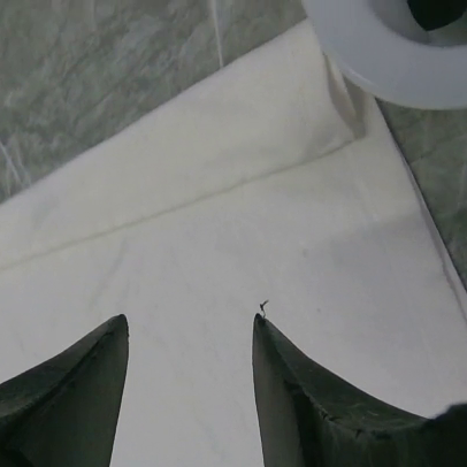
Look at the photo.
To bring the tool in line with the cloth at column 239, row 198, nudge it right.
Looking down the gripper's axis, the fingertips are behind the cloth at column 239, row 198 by 0.11 m.
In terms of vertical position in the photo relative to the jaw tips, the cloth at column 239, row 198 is further up.
